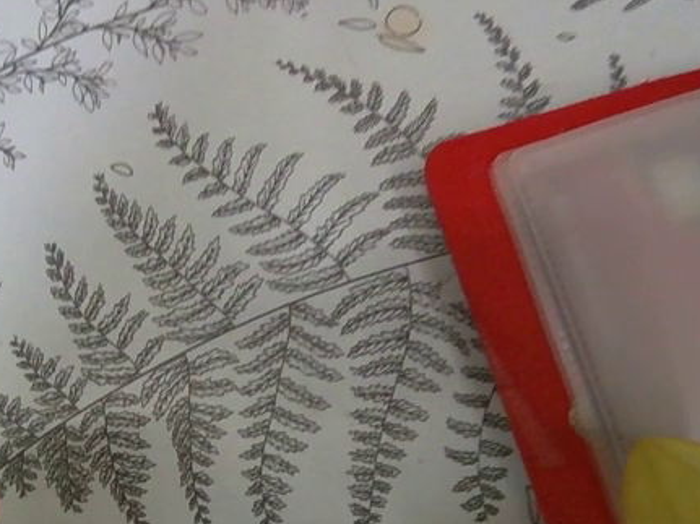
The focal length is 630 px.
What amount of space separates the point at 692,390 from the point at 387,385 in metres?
0.053

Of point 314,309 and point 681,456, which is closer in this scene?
point 681,456

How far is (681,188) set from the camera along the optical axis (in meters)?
0.118

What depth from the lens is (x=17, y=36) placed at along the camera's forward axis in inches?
5.46

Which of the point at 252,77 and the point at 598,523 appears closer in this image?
the point at 598,523

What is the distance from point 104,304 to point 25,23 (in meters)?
0.070

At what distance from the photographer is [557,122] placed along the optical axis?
0.406ft

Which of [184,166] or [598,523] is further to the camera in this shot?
[184,166]

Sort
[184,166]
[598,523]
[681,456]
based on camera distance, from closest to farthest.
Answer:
[681,456] < [598,523] < [184,166]

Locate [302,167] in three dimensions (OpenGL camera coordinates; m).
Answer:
(-0.010, 0.020, -0.131)

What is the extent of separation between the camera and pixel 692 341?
0.378 ft

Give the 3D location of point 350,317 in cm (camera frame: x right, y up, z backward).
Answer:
(0.0, -1.1, -12.6)

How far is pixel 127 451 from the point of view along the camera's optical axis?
0.405ft

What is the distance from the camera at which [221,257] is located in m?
0.129

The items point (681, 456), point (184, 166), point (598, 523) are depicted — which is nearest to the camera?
point (681, 456)

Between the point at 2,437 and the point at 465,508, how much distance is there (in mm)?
93

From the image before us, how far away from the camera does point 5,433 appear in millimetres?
125

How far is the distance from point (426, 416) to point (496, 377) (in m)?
0.015

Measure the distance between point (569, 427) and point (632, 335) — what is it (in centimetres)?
2.0

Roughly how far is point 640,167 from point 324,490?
84mm

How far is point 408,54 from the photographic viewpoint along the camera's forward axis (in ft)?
0.440

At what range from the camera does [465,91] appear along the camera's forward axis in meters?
0.132

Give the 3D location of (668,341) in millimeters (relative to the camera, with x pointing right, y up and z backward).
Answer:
(55, -14, -115)
